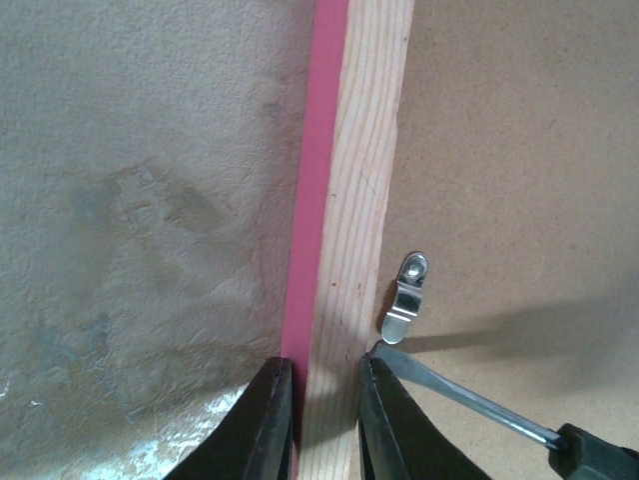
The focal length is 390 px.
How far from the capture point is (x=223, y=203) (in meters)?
0.09

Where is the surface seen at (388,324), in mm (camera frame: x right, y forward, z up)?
(17, 98, -21)

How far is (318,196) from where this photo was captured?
0.269 feet

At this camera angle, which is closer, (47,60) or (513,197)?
(47,60)

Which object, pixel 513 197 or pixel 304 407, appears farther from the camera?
pixel 513 197

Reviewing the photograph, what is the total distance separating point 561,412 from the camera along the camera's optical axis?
13.7cm

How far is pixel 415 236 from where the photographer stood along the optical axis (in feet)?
0.32

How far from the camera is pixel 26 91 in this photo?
0.07m

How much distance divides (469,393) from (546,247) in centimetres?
5.2

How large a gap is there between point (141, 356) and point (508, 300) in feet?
0.33

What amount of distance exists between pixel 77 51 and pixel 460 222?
3.68 inches

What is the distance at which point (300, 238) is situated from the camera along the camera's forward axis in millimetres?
91

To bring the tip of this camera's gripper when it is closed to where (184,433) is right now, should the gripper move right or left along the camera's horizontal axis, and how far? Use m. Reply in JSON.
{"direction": "left", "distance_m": 0.035}

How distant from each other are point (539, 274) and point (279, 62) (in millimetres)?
97

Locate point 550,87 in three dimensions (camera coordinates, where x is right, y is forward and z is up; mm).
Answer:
(62, 105, 42)

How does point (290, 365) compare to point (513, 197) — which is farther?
point (513, 197)

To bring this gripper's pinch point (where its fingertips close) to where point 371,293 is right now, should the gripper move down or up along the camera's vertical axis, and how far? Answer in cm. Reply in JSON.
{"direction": "up", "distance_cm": 2.2}

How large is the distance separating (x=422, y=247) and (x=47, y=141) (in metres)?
0.09

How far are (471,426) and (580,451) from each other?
38mm

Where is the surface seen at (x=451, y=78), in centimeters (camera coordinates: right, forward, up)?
(3.1, 9.3, 3.9)

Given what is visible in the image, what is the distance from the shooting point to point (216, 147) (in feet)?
0.28

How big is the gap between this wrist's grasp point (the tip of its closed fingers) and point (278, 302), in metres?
0.02

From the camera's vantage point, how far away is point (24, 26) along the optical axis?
0.07 meters

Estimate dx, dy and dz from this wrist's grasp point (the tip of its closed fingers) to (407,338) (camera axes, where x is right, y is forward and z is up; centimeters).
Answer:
(2.2, 0.8, 0.8)

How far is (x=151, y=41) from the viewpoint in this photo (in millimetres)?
78
